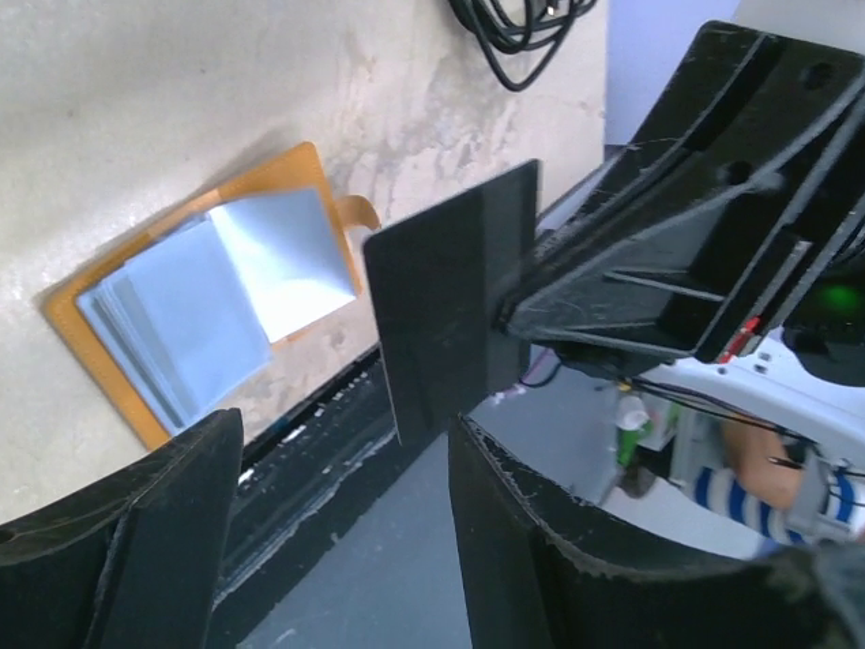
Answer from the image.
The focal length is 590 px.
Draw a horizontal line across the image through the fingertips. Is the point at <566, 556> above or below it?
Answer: In the image, the point at <566, 556> is below the fingertips.
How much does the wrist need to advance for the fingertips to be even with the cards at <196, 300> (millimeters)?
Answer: In the gripper's forward direction, the gap from the tips to the cards at <196, 300> measures 129 mm.
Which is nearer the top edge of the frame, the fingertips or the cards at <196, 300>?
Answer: The cards at <196, 300> is nearer the top of the frame than the fingertips.
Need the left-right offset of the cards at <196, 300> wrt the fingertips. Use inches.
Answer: The side-to-side move that centers the gripper on the cards at <196, 300> is 3.2 in left.
